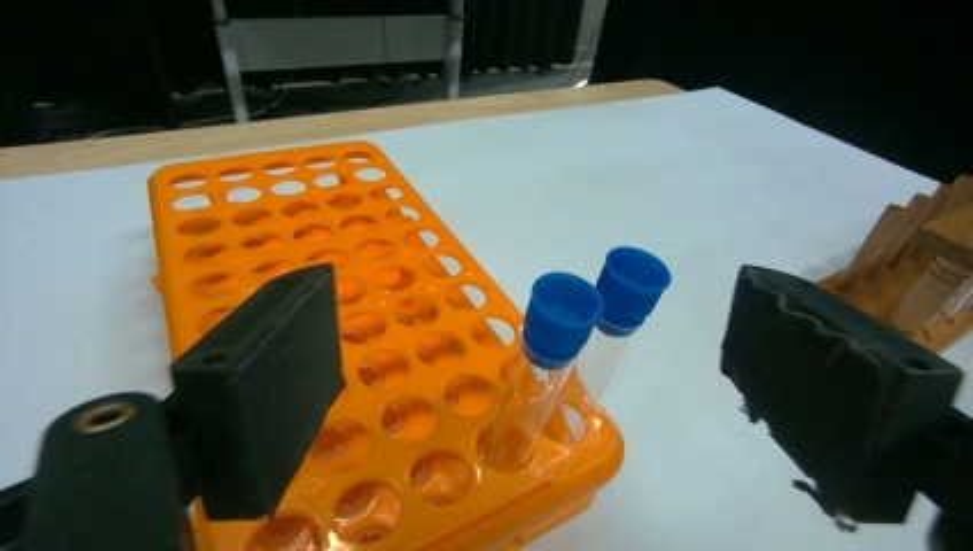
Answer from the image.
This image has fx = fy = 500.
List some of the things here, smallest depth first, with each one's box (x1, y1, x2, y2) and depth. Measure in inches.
test tube with blue cap: [484, 273, 604, 471]; 4.4 in
test tube with blue cap: [576, 246, 672, 402]; 4.9 in
orange test tube rack: [149, 142, 624, 551]; 7.6 in
wooden test tube rack: [819, 177, 973, 351]; 12.8 in
white metal frame: [211, 0, 464, 122]; 59.3 in

